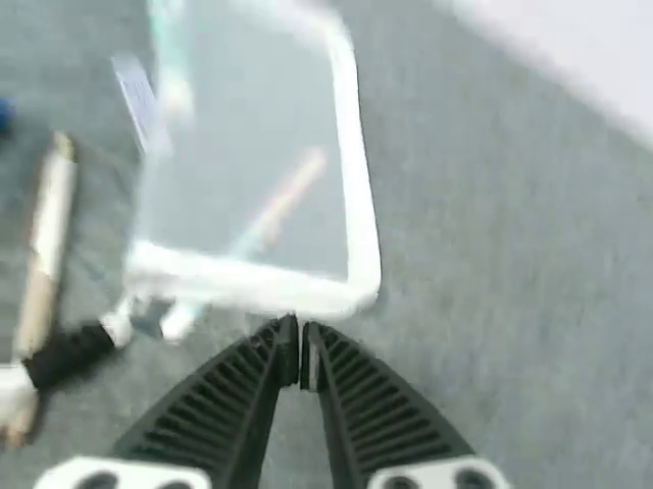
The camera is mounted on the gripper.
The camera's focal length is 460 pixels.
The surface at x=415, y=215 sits 11.7 inches from the camera.
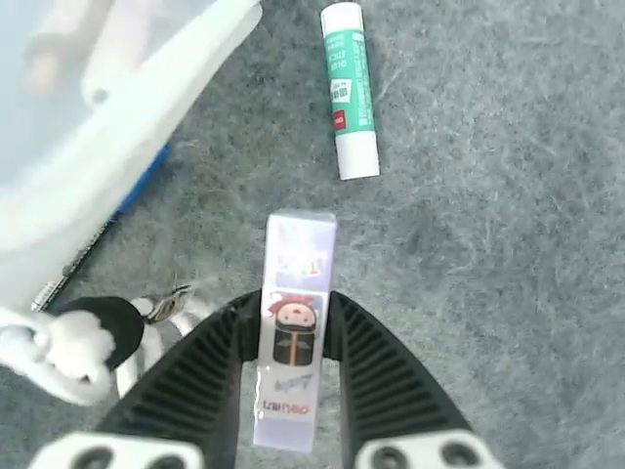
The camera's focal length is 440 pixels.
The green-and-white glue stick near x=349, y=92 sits 8.5 inches from the camera.
